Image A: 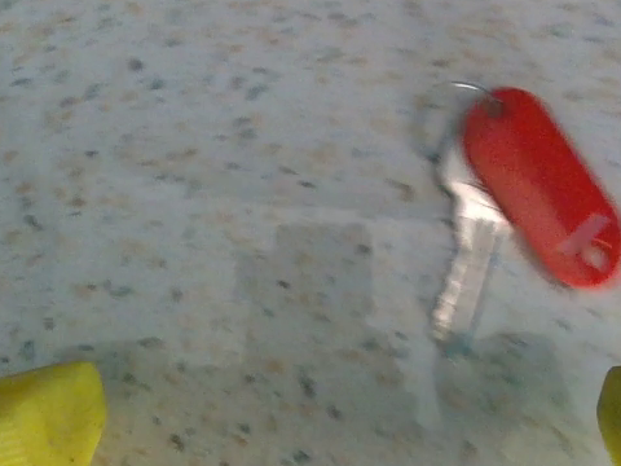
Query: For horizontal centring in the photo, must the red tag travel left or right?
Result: left
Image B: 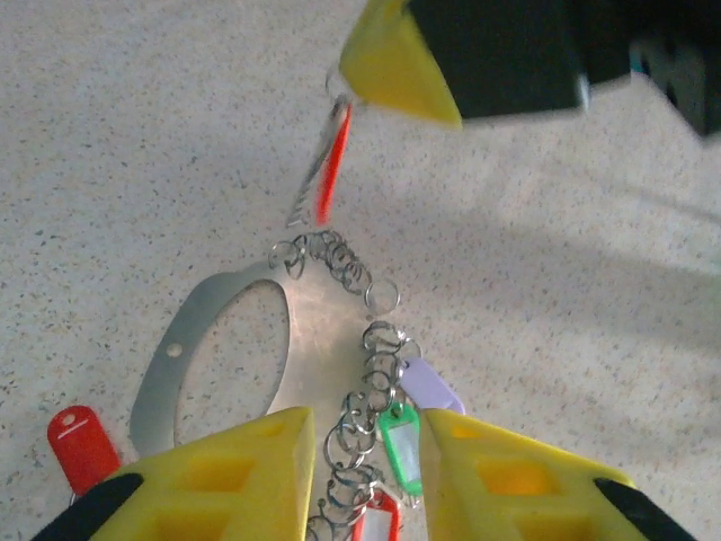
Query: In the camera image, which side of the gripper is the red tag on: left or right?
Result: left
